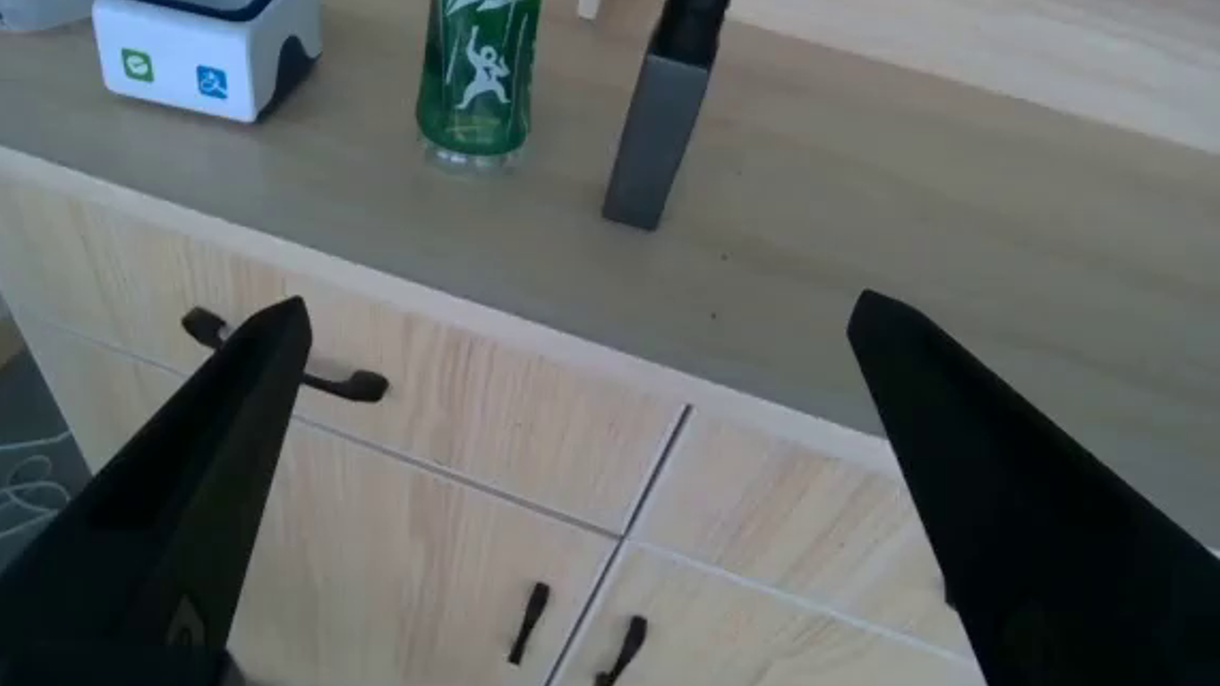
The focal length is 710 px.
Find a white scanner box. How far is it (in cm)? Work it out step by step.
Position in the image: (206, 24)
Edge pixels: (97, 41), (321, 41)
Size in pixels = 321 - 97 = 224 px
True size ≈ 13.3 cm
Depth = focal length × true size / size in pixels = 710 × 13.3 / 224 = 42.2 cm
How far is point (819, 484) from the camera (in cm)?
37.6
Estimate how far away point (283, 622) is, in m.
0.789
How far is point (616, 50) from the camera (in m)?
0.594
